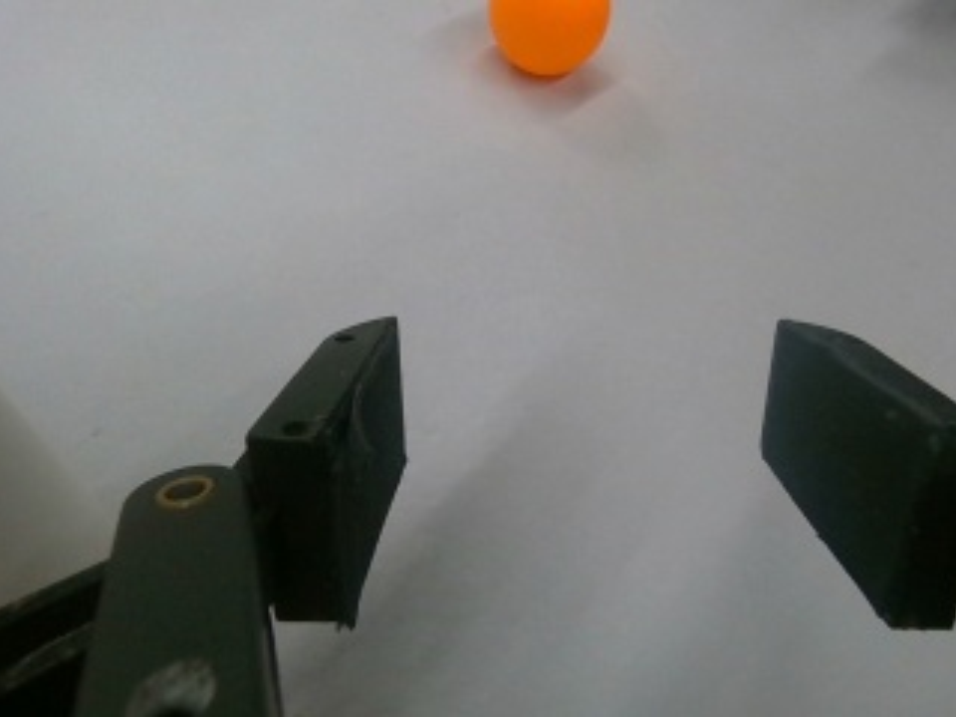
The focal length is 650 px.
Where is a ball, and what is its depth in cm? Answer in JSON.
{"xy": [551, 31], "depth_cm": 20.3}
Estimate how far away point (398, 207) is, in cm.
18.6
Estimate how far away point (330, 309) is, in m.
0.164
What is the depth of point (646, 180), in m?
0.209
